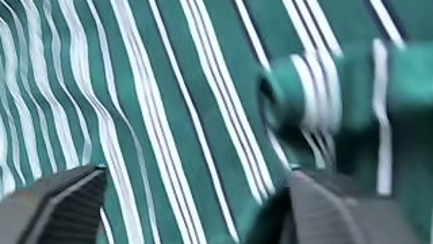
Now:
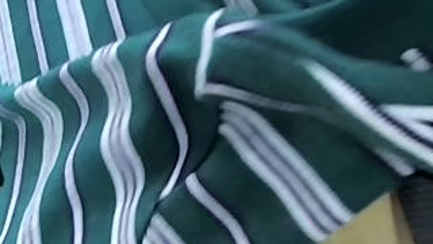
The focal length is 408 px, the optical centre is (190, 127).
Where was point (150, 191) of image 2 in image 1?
moved
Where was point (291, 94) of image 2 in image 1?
moved
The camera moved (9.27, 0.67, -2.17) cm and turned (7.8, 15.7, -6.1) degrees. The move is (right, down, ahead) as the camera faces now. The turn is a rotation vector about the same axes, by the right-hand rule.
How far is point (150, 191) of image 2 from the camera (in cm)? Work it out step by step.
Same point in image 1: it moved, so can't triangulate
Estimated depth ≈ 10.6 cm
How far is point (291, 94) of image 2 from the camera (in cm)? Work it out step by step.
Same point in image 1: it moved, so can't triangulate
Estimated depth ≈ 8.2 cm
